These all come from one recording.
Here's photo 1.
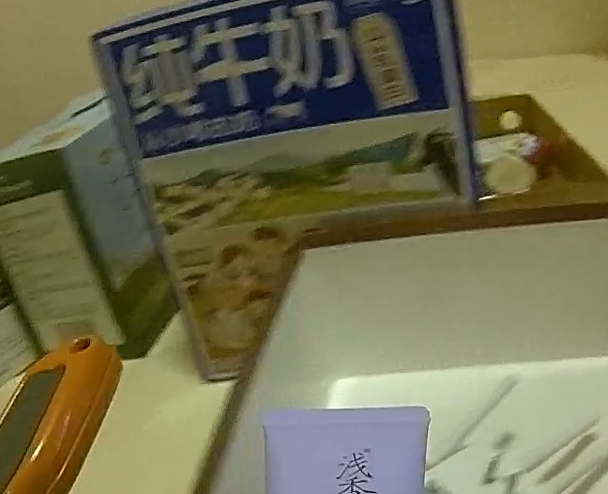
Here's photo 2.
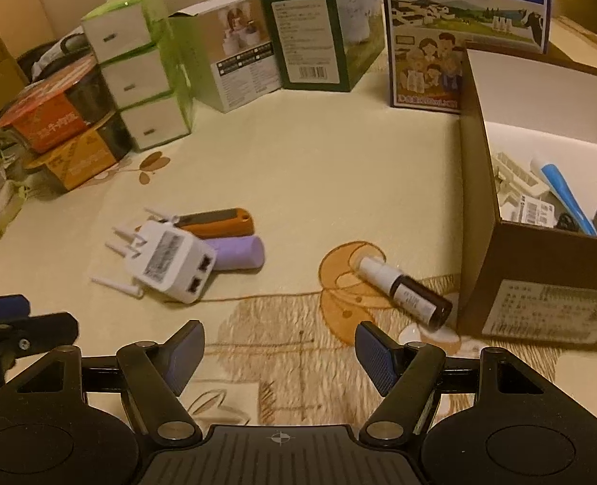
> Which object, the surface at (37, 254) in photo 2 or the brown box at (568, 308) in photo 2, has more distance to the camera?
surface at (37, 254) in photo 2
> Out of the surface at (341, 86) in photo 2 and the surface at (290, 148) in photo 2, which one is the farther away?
surface at (341, 86) in photo 2
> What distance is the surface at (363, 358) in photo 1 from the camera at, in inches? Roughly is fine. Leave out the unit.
19
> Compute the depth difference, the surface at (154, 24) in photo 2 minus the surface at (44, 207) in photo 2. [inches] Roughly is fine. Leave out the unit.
-3
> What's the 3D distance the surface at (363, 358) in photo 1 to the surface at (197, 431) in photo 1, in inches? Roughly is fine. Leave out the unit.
5
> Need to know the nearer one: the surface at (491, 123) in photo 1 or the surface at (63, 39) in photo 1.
surface at (491, 123) in photo 1
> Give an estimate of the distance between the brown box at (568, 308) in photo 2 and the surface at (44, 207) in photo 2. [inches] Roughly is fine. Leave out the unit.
27
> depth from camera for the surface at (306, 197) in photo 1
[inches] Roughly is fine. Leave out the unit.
18
